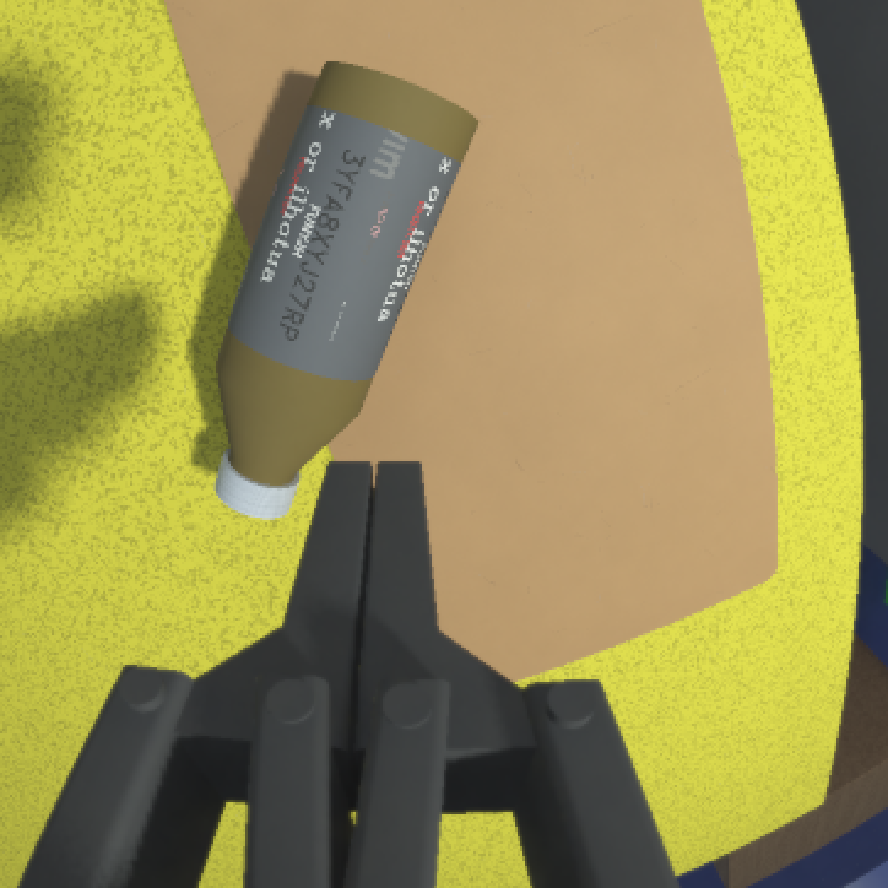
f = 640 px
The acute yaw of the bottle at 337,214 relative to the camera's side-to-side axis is 67°.
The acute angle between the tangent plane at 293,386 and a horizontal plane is 2°.
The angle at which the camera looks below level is 65°.
